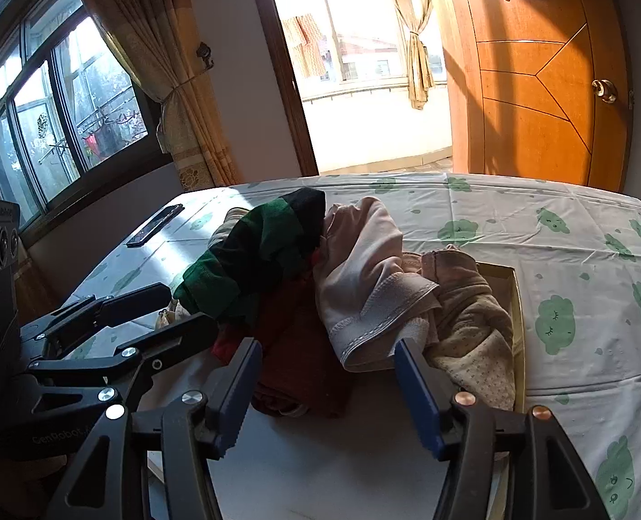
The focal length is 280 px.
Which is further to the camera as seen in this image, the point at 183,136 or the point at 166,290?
the point at 183,136

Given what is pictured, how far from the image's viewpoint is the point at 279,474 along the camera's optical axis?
142mm

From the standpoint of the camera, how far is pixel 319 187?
0.50 metres

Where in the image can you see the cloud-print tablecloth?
(573, 276)

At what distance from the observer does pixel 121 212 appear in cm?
110.9

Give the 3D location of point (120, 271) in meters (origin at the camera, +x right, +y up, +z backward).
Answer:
(-0.390, -0.018, -0.442)

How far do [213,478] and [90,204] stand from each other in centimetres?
152.7

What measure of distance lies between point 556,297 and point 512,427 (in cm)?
21.7

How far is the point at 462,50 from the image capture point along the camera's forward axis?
32.37 inches

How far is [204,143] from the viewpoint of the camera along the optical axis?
937 millimetres

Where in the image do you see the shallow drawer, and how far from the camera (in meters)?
(516, 303), 0.179 meters

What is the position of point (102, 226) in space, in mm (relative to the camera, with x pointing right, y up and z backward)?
(-1151, 193, -1136)

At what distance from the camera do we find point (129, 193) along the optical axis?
106.4 centimetres

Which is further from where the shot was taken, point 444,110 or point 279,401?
point 444,110

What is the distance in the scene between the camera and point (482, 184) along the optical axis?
15.55 inches

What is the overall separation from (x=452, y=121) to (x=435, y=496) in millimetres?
1556

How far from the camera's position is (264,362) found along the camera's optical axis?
0.18 meters

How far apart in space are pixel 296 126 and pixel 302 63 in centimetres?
83.8

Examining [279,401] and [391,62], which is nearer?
[279,401]
